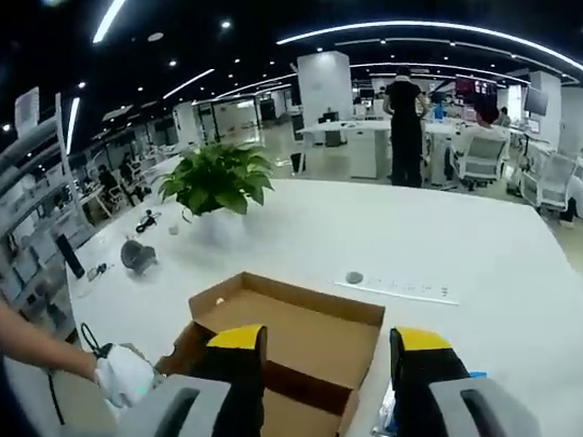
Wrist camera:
Point to the potted plant, then give the depth in cm. Return JSON.

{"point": [216, 179], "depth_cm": 61}

